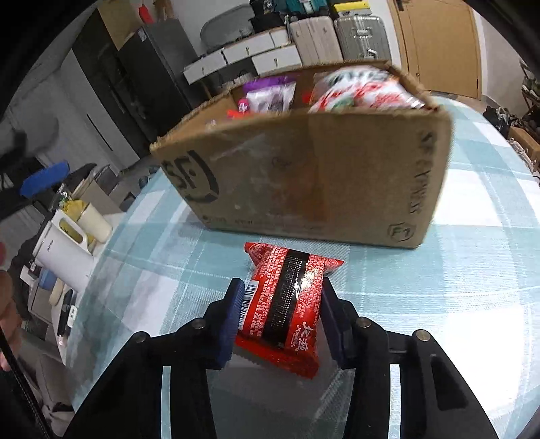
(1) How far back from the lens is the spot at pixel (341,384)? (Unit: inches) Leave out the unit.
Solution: 4.1
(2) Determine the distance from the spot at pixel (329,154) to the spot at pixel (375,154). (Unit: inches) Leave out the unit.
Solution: 0.9
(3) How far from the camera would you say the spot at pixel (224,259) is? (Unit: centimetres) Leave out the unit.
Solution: 19.8
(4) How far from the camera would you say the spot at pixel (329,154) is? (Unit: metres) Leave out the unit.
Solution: 0.097
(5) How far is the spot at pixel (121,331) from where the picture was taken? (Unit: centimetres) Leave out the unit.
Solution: 18.1
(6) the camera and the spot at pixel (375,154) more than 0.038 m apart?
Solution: Yes.
